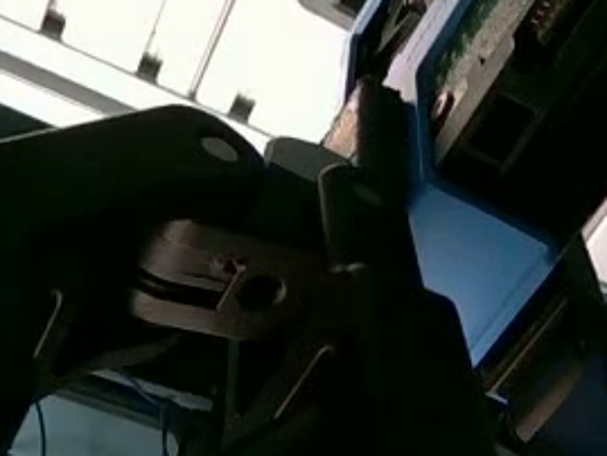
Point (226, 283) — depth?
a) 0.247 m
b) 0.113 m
b
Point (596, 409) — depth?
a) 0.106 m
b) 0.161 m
a
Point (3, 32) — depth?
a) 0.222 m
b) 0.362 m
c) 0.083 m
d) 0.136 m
b
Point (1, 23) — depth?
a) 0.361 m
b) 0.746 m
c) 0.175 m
a
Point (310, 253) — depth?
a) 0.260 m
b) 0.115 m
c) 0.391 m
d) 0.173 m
b
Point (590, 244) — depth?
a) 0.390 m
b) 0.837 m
a
